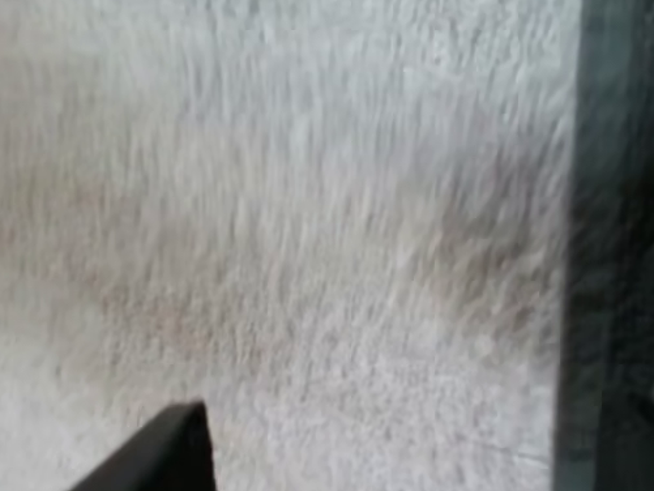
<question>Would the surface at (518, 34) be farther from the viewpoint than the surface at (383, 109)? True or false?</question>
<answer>false</answer>
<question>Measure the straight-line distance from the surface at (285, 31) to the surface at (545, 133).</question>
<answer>7.4cm</answer>
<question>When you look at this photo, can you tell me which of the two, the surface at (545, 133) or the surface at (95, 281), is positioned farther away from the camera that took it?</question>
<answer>the surface at (95, 281)</answer>
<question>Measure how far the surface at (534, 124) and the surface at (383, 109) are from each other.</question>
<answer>3.9cm</answer>
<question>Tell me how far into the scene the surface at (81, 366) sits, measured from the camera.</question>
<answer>28.7cm</answer>
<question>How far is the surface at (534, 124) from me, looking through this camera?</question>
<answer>16.7cm</answer>
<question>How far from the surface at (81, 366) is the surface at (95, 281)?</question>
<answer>3.5cm</answer>
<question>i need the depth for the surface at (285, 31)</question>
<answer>20.4cm</answer>
